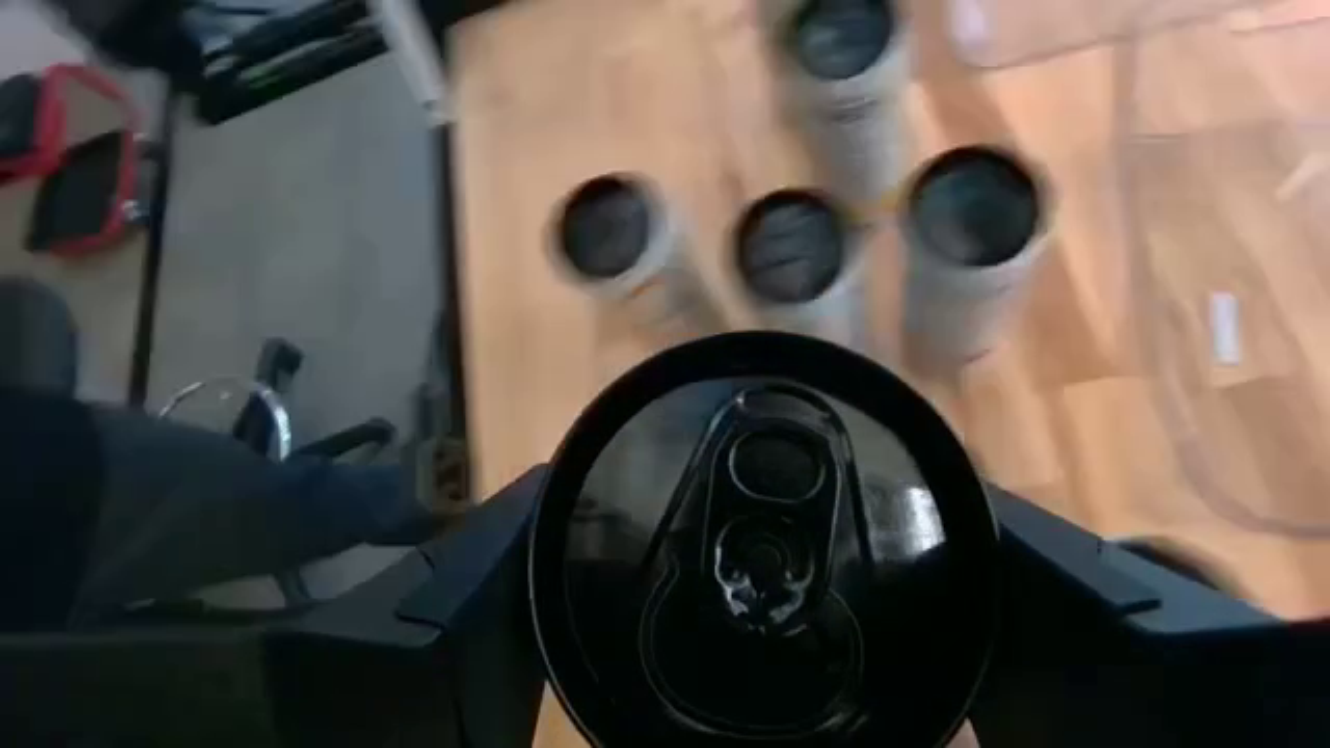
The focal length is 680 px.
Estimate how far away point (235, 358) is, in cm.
167.1
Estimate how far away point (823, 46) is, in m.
0.310
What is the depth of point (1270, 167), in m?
0.381
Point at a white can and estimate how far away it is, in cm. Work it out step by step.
Position in the image: (971, 206)
Edge pixels: (909, 254), (1042, 254)
Span in the image = 1042 - 909 = 133 px
True span ≈ 5.0 cm
Depth = focal length * true span / span in the image = 680 * 5.0 / 133 = 25.6 cm
